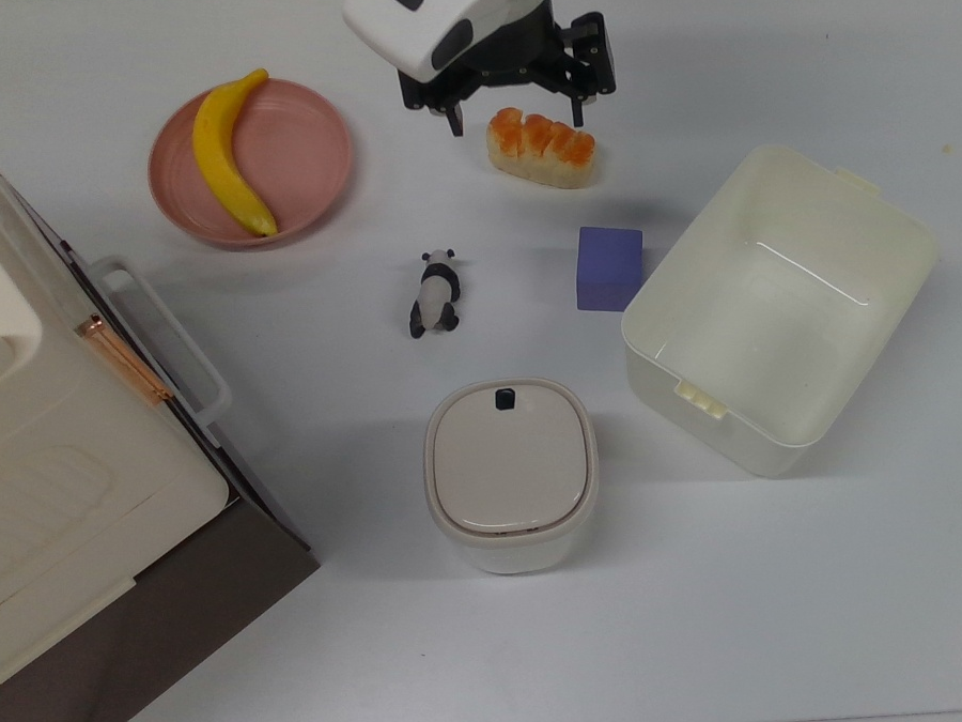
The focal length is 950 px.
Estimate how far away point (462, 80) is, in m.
0.658
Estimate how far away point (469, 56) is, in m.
0.604
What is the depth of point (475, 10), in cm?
53.4
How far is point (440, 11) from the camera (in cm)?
52.7
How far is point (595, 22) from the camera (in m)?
0.645
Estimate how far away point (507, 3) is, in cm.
54.8
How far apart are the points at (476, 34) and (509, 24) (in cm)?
3.3
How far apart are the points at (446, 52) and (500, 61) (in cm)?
6.6
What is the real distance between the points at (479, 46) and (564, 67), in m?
0.100
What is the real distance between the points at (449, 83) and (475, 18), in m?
0.139
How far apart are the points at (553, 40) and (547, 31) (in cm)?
1.9
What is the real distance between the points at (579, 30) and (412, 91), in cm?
12.7
